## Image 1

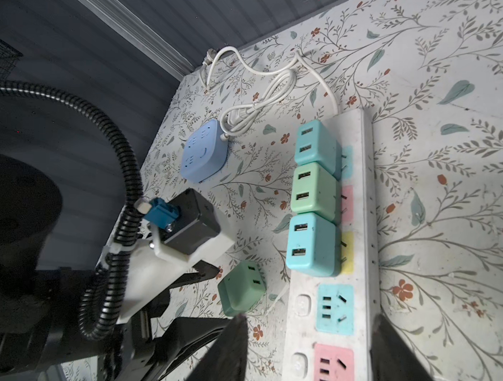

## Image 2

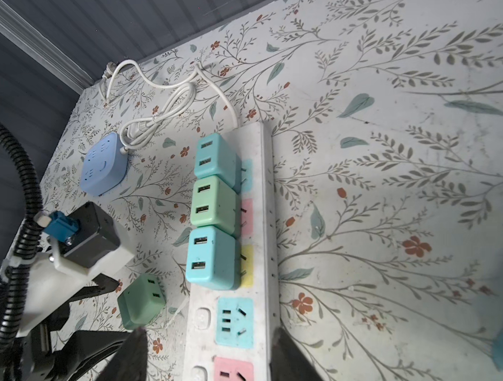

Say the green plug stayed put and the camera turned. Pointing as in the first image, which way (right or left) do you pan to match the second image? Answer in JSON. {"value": "right"}
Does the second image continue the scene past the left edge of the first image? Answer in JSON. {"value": "no"}
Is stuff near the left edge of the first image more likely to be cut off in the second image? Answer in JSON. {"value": "yes"}
